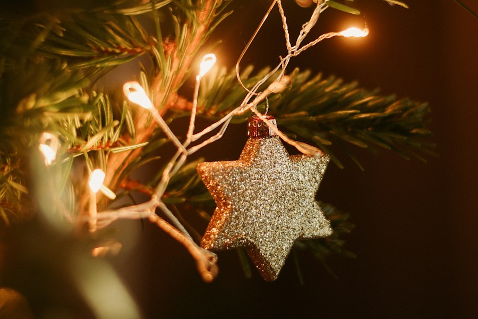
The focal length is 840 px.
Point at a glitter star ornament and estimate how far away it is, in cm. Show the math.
Position in the image: (264, 200)
Endpoints: (261, 274), (273, 119)
Span in the image = sqrt((273 - 261)^2 + (274 - 119)^2) = 155 px
Real span ≈ 5.4 cm
Distance from the camera = focal length * real span / span in the image = 840 * 5.4 / 155 = 29.3 cm
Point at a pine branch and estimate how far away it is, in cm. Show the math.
Position in the image: (329, 112)
Endpoints: (205, 89), (429, 132)
Span in the image = sqrt((429 - 205)^2 + (132 - 89)^2) = 228 px
Real span ≈ 8.5 cm
Distance from the camera = focal length * real span / span in the image = 840 * 8.5 / 228 = 31.3 cm
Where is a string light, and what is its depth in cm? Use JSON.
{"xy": [207, 131], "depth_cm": 26.2}
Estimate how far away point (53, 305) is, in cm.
17.7
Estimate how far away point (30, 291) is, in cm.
17.5
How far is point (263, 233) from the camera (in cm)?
28.8
